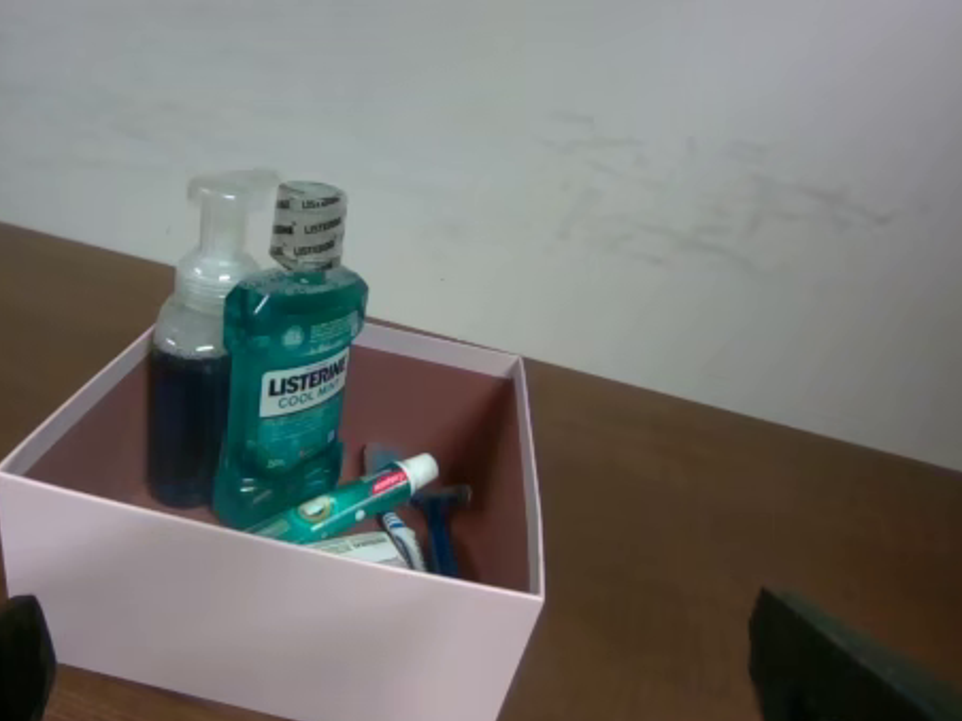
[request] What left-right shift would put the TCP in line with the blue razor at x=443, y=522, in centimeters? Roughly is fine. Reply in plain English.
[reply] Measured left/right from the fingertips, the blue razor at x=443, y=522 sits 3 cm to the right.
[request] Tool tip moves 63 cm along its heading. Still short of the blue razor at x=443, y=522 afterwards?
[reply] no
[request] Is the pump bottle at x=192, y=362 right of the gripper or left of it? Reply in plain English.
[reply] To line up with the pump bottle at x=192, y=362, the gripper must shift left.
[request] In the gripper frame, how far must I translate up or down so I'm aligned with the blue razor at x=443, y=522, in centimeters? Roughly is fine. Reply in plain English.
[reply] In the end effector's frame, the vertical correction needed to align with the blue razor at x=443, y=522 is 17 cm down.
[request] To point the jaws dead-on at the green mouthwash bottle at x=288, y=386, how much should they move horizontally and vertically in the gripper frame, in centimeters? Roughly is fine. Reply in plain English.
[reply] The sideways and vertical offset from the gripper's axis to the green mouthwash bottle at x=288, y=386 is 5 cm to the left and 7 cm down.
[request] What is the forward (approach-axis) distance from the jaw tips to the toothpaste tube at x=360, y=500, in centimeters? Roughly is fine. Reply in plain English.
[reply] The axial distance from the jaws to the toothpaste tube at x=360, y=500 is 24 cm.
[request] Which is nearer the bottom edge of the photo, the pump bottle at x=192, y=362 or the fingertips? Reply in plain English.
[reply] The fingertips are closer to the bottom edge than the pump bottle at x=192, y=362.
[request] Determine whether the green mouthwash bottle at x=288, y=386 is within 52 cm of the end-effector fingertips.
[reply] yes
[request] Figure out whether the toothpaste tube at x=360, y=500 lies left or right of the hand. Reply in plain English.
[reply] Aligning the TCP with the toothpaste tube at x=360, y=500 requires a shift to the left.
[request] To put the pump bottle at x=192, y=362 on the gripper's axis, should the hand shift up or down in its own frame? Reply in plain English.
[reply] To aim directly at the pump bottle at x=192, y=362, the end effector must shift, in its own frame, down.
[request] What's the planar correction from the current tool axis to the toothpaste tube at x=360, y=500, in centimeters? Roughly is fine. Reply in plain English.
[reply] The sideways and vertical offset from the gripper's axis to the toothpaste tube at x=360, y=500 is 1 cm to the left and 14 cm down.
